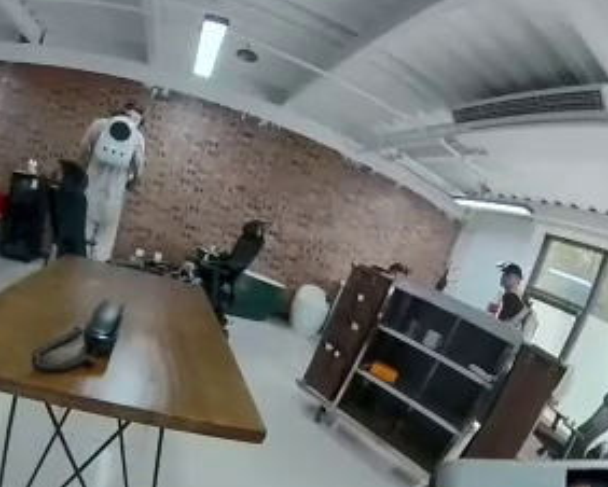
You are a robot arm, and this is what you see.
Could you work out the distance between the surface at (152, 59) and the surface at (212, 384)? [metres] 3.85 meters
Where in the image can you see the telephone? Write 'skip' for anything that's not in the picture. (102, 328)
